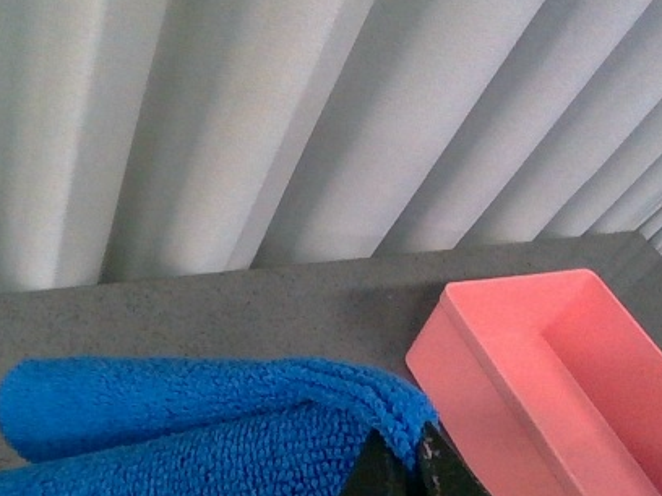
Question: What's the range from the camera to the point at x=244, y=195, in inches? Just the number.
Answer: 22.5

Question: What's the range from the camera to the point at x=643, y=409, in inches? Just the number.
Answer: 26.8

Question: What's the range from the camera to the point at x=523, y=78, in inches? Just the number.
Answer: 25.7

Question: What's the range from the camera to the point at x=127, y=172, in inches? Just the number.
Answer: 21.0

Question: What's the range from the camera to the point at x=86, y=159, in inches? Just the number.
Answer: 18.6

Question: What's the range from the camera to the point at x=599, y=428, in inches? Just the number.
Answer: 27.8

